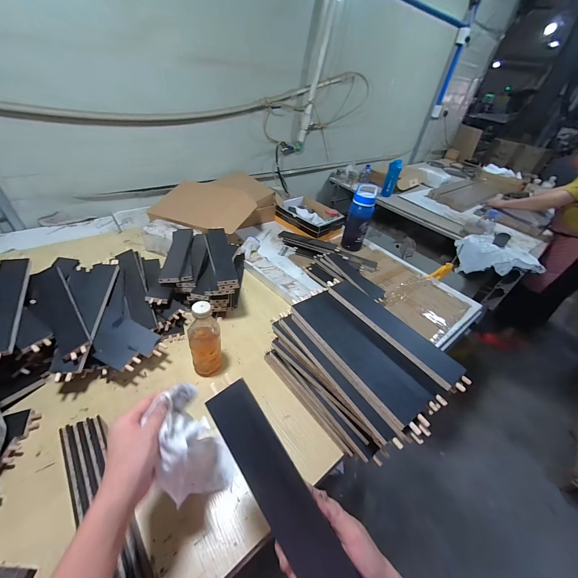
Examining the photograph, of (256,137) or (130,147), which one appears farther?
(256,137)

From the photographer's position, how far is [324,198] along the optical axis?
2111 mm

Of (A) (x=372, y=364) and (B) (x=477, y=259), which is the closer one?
(A) (x=372, y=364)

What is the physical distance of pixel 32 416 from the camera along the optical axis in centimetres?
52.2

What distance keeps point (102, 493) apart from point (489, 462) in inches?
74.98

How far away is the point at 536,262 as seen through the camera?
51.61 inches

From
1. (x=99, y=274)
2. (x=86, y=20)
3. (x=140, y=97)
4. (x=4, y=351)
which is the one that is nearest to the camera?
(x=4, y=351)

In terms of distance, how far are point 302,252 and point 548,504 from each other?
181.7 centimetres

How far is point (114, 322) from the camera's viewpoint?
624 mm

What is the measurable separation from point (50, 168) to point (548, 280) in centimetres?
291.0

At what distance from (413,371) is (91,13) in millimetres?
1549

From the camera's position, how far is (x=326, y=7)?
1290mm

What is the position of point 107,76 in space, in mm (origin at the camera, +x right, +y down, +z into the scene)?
(-740, -867, 1048)

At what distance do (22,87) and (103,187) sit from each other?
1.277 ft

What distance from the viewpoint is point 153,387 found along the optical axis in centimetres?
61.3

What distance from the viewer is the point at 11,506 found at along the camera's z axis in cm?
42.7

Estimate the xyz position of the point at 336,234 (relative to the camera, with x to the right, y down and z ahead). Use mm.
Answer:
(250, -285, 1341)

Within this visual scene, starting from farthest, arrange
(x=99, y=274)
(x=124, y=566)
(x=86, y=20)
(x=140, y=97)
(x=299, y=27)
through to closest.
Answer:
(x=299, y=27)
(x=140, y=97)
(x=86, y=20)
(x=99, y=274)
(x=124, y=566)

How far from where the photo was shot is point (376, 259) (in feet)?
3.86

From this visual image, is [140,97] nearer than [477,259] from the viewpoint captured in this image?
Yes

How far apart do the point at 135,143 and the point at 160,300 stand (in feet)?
3.31

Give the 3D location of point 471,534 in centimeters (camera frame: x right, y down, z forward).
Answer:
(87.8, 118.1, 123.6)

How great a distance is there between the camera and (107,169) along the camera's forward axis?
1.19 m
